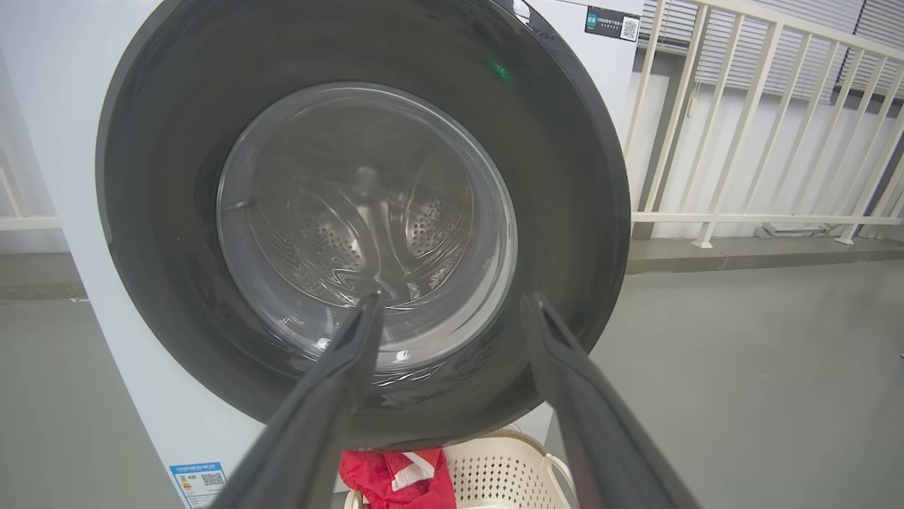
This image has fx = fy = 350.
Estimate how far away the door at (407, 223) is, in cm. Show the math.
True size ≈ 49.2 cm
Opposite edges: (102, 223), (629, 223)
Size in pixels = 629 - 102 = 527 px
Depth = focal length × true size / size in pixels = 350 × 49.2 / 527 = 32.7 cm
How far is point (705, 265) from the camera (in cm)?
168.0
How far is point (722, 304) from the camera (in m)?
1.362
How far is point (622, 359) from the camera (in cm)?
101.0
